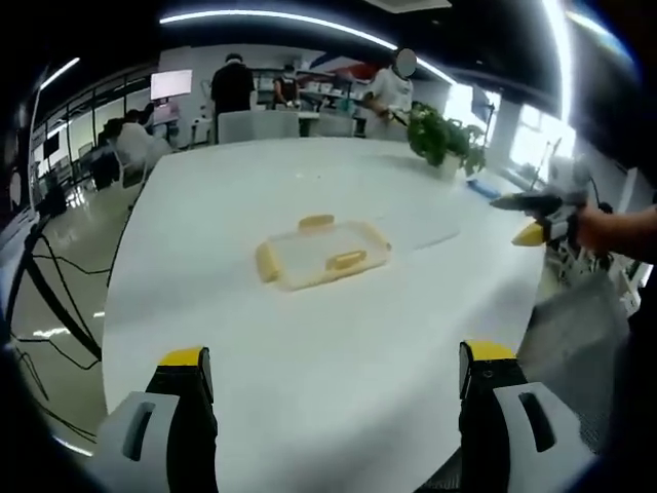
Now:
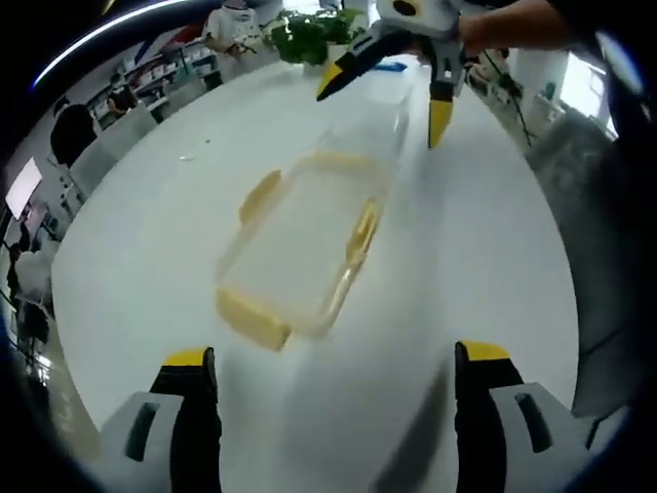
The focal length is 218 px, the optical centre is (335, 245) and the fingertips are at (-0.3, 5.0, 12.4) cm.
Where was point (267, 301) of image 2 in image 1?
[279, 261]
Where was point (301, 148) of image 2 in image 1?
[363, 215]
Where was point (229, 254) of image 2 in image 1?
[282, 234]
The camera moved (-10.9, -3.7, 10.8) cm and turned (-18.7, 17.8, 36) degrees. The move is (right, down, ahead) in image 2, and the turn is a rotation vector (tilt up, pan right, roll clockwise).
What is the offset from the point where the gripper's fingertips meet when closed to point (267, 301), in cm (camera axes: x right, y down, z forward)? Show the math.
Same point in image 1: (279, 261)
Lens distortion: small
Corrected for the turn = (279, 261) rotated by (18.7, -17.8, -36) degrees = (203, 248)
Shift in x = 203 - 267 = -64 px
Pixels from centre = 203 - 335 = -132 px
Depth = (focal length * move right - pixels from centre * move ahead) / shift = (218 * (-10.9) - (-132) * 10.8) / (-64) = (-2376.2 - (-1425.6)) / (-64) = -950.6 / (-64) = 14.9 cm
Right of the camera ≈ -4.9 cm
Down from the camera ≈ 4.0 cm
Offset = (right, down, depth) - fingertips = (-4.9, 4.0, 14.9) - (-0.3, 5.0, 12.4) = (-4.6, -1.0, 2.5) cm
If I closed now, would that point be between the fingertips? no
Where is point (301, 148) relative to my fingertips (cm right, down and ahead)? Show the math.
Same point in image 1: (363, 215)
Lens distortion: small
Corrected for the turn = (363, 215) rotated by (18.7, -17.8, -36) degrees = (247, 149)
Shift in x = 247 - 301 = -54 px
Pixels from centre = 247 - 335 = -88 px
Depth = (focal length * move right - pixels from centre * move ahead) / shift = (218 * (-10.9) - (-88) * 10.8) / (-54) = (-2376.2 - (-950.4)) / (-54) = -1425.8 / (-54) = 26.4 cm
Right of the camera ≈ -4.5 cm
Down from the camera ≈ -12.8 cm
Offset = (right, down, depth) - fingertips = (-4.5, -12.8, 26.4) - (-0.3, 5.0, 12.4) = (-4.2, -17.8, 14.0) cm
If I closed now, would that point be between the fingertips? no
